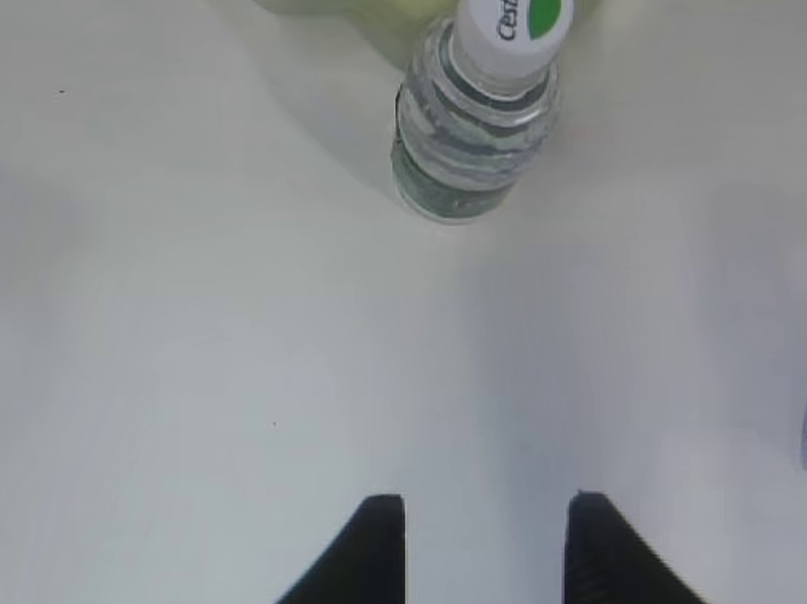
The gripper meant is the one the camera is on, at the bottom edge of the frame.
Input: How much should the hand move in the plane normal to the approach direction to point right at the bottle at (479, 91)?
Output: Move 0.001 m to the left and 0.061 m up.
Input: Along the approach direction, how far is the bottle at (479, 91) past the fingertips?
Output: 0.166 m along the approach axis.
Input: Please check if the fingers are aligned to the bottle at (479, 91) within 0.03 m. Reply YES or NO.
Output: NO
